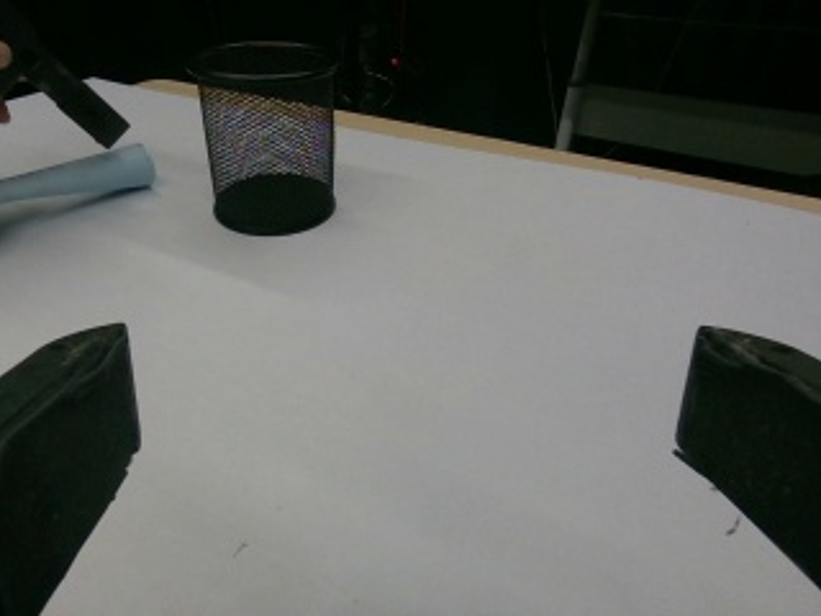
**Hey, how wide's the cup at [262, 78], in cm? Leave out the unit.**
7.7

